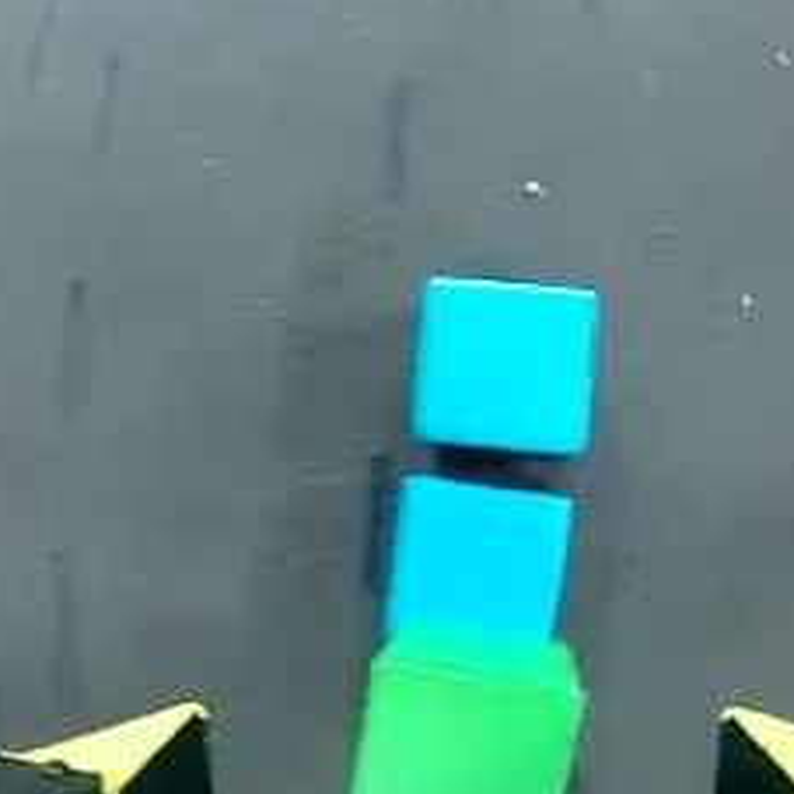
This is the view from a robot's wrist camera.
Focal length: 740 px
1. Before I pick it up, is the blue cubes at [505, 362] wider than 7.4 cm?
no
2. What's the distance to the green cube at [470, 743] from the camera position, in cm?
10.1 cm
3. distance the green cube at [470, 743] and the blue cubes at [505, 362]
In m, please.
0.065 m
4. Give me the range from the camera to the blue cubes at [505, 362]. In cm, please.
12.9 cm
